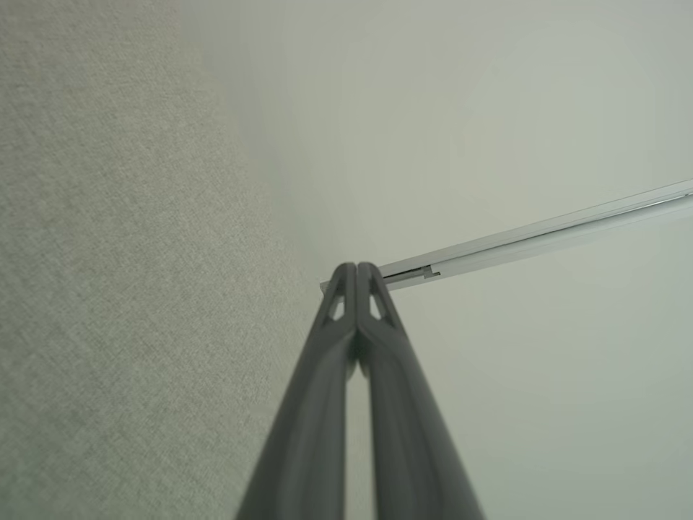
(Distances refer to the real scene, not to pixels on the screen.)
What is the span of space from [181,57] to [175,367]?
267 millimetres

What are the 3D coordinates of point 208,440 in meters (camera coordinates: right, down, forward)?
(-0.080, 0.106, 0.213)

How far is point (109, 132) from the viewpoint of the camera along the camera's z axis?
0.693 feet

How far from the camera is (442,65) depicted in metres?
0.496

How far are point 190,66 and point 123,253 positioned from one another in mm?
212

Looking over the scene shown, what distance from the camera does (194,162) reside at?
0.917ft

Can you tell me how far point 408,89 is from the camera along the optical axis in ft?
1.701

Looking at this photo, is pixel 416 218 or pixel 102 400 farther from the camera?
pixel 416 218

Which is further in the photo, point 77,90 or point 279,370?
point 279,370

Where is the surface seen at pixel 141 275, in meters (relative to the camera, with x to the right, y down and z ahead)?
(-0.115, 0.009, 0.203)

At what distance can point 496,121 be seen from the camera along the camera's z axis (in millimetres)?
523

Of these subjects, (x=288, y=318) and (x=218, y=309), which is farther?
(x=288, y=318)

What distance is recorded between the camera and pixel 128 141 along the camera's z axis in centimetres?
22.2

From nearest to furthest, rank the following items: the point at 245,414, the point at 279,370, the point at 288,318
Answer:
the point at 245,414, the point at 279,370, the point at 288,318

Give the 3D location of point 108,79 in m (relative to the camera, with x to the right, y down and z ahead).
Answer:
(-0.150, -0.114, 0.222)

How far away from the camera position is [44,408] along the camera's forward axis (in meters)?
0.145

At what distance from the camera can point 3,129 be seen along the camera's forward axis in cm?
15.7

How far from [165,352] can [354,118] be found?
0.459m

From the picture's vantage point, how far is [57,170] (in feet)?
0.574

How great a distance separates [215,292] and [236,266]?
0.037m

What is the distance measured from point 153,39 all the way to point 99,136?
132 mm

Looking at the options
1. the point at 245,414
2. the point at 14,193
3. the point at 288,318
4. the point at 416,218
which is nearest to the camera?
the point at 14,193

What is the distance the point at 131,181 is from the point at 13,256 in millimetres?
82
